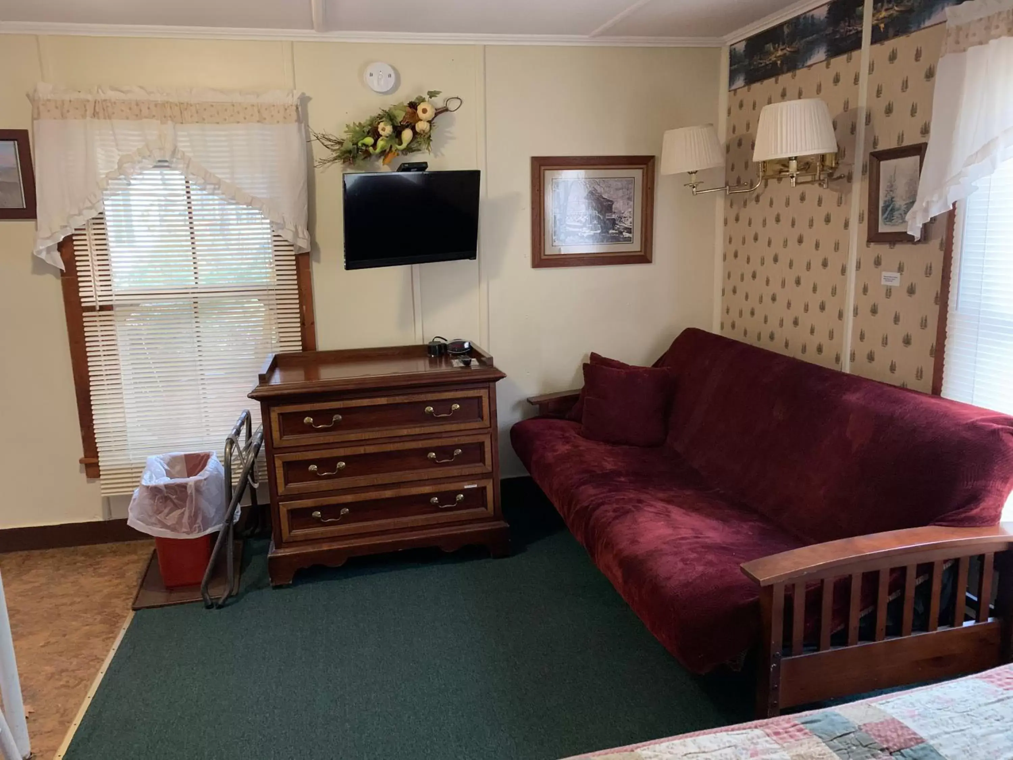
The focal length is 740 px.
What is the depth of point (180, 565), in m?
3.178
